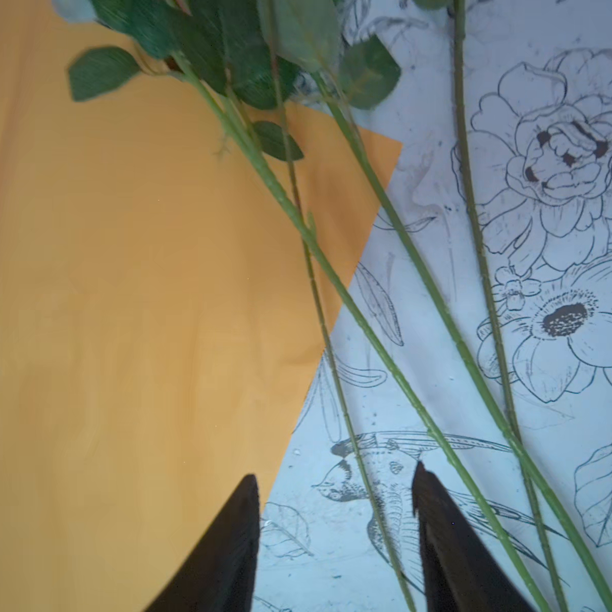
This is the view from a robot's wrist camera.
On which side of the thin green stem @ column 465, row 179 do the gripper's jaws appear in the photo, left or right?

left

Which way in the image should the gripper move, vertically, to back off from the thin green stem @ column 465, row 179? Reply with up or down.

down

